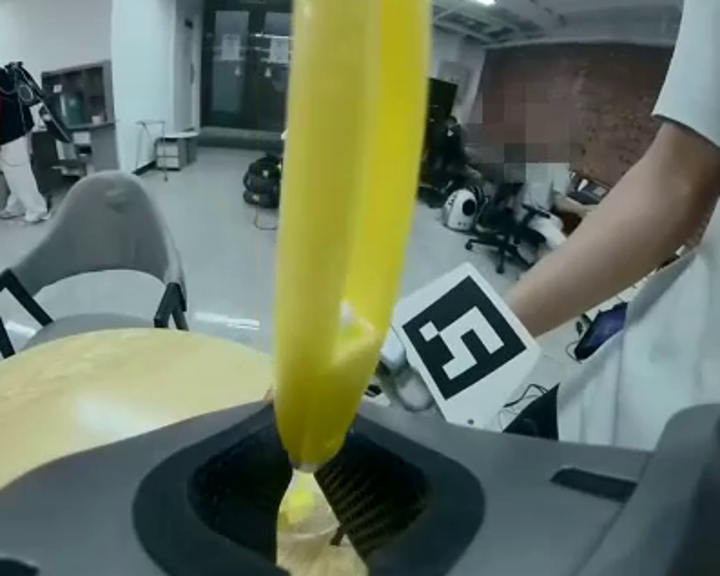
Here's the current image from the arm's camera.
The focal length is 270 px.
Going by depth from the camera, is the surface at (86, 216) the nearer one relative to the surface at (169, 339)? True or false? False.
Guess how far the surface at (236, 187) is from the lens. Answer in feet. 8.8 ft.
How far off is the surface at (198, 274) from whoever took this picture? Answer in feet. 5.0 ft.
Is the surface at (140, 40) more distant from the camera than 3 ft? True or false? True.
